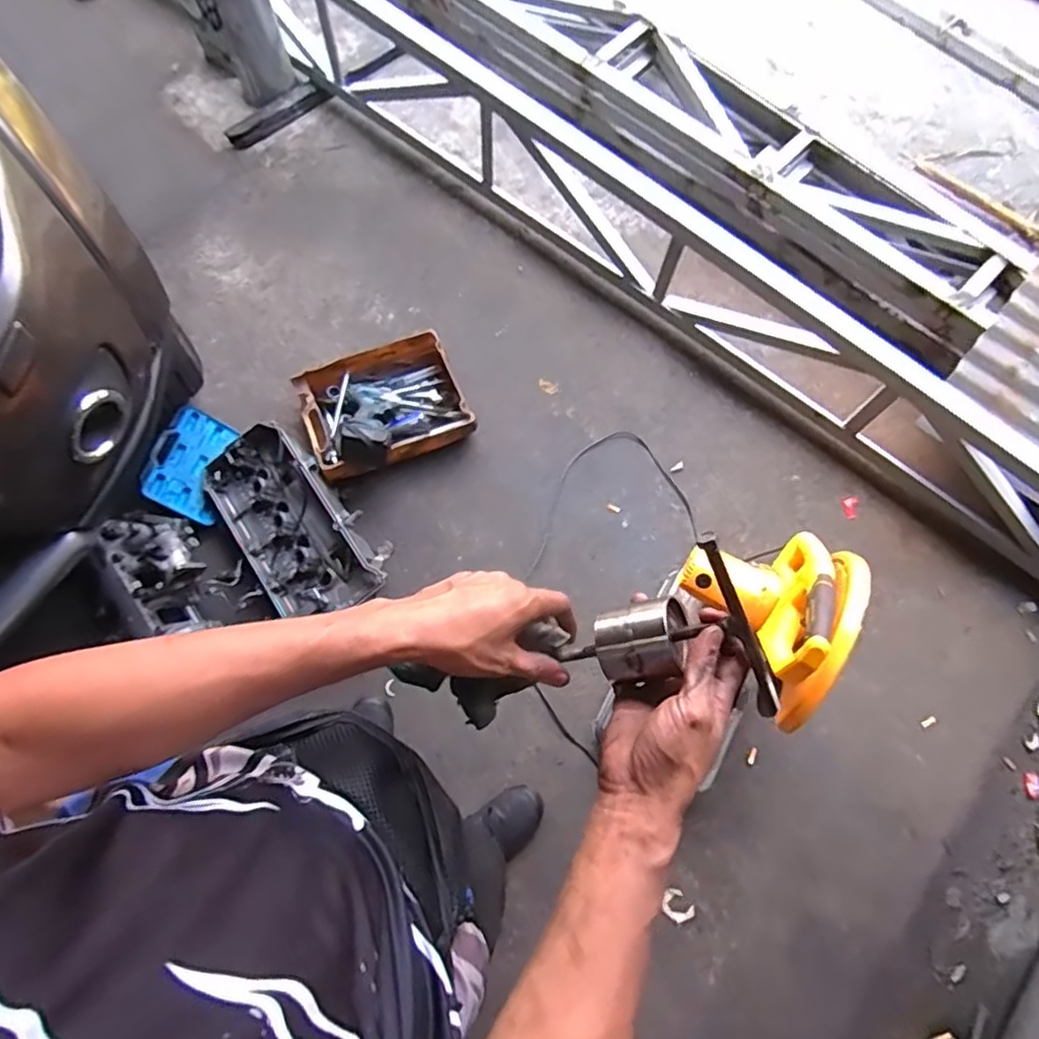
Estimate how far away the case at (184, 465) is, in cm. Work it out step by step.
Edge pixels: (212, 417), (171, 512)
Actual size ≈ 24.3 cm
Size in the image = √((212 - 171)² + (512 - 417)²) = 103 px
Focal length ≈ 650 px
Distance = focal length × actual size / size in the image = 650 × 24.3 / 103 = 153.3 cm
